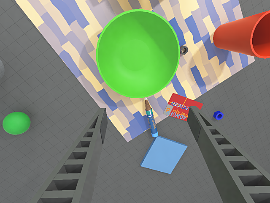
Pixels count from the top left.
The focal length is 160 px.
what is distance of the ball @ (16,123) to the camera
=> 291 millimeters
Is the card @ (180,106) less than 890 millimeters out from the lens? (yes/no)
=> yes
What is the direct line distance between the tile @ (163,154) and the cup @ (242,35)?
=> 302 millimeters
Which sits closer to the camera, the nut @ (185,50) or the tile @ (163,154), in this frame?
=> the nut
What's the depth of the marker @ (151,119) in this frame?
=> 363 millimeters
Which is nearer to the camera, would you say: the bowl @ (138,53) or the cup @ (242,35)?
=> the cup
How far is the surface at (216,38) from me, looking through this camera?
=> 329 millimeters
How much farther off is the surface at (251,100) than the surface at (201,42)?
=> 76 millimeters
